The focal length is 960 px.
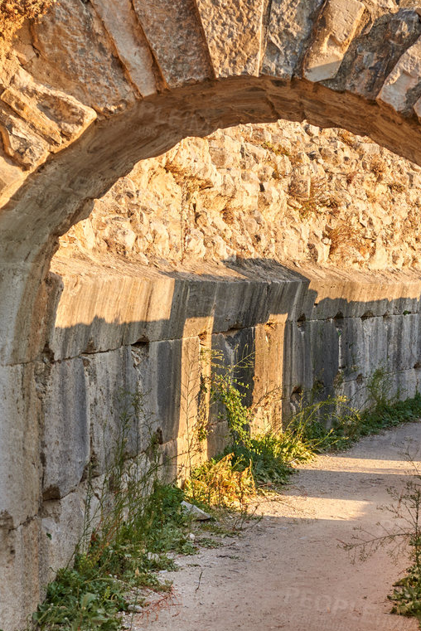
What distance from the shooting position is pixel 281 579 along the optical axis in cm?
681

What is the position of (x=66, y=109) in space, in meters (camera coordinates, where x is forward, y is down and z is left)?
(4.32, -0.90, 0.63)

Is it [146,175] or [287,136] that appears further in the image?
[287,136]

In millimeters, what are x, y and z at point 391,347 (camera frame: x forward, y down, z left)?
(14484, 494, -2752)

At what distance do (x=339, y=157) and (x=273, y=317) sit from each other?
4490 mm

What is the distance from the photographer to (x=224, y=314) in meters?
9.53

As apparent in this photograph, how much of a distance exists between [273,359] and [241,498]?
2.44 meters

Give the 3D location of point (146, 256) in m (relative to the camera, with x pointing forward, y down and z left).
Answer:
(8.95, -0.54, 0.58)

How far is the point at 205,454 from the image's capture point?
949 cm

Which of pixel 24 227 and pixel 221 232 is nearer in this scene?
pixel 24 227

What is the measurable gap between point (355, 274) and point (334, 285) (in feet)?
6.24

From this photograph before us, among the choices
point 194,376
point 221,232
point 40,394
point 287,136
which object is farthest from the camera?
point 287,136

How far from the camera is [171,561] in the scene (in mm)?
6959

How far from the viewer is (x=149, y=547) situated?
23.2ft

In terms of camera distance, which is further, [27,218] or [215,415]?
[215,415]

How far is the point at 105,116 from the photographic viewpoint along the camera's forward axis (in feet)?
14.5

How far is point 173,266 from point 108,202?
2.82 feet

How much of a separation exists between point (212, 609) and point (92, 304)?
2.12 metres

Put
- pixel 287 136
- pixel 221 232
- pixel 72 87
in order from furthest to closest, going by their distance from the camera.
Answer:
pixel 287 136 > pixel 221 232 > pixel 72 87

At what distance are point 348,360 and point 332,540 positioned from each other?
18.7ft

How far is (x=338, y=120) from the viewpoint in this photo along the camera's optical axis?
5.23 metres

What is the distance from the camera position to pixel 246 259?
11.4 meters

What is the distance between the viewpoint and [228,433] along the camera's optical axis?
10.0 metres
